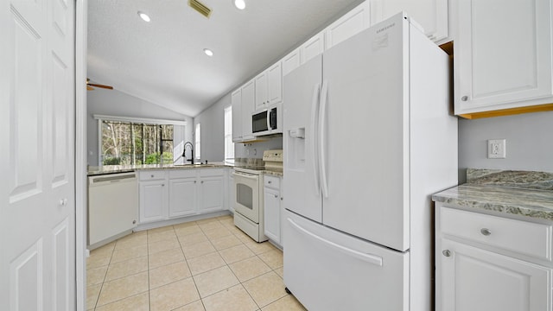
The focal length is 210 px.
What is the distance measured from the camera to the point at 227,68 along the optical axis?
12.8ft

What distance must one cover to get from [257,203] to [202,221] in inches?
55.8

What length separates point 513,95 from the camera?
42.8 inches

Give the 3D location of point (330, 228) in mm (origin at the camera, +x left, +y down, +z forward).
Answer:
(-333, 450, 1265)

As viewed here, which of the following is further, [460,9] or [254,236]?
[254,236]

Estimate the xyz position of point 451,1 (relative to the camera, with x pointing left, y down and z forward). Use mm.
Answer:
(-1024, -903, 1200)

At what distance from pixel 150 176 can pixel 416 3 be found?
11.7 ft

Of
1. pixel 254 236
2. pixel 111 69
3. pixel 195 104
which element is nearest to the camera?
pixel 254 236

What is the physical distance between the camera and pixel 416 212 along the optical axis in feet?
3.29

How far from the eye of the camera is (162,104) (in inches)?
304

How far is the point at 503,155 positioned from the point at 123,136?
8992 mm

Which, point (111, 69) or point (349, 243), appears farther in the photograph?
point (111, 69)

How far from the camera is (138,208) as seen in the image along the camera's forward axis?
300 centimetres

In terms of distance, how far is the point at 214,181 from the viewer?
3637mm

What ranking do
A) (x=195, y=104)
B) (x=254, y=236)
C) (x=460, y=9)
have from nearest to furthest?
1. (x=460, y=9)
2. (x=254, y=236)
3. (x=195, y=104)

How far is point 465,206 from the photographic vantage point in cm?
96

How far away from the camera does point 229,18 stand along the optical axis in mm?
2527

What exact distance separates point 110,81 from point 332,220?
7.80m

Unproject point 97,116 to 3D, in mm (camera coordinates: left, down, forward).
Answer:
(5775, -1266, 6605)

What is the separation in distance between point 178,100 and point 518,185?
24.3 ft

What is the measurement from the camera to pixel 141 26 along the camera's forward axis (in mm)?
3090

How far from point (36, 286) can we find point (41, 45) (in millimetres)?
975

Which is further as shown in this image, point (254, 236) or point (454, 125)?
point (254, 236)
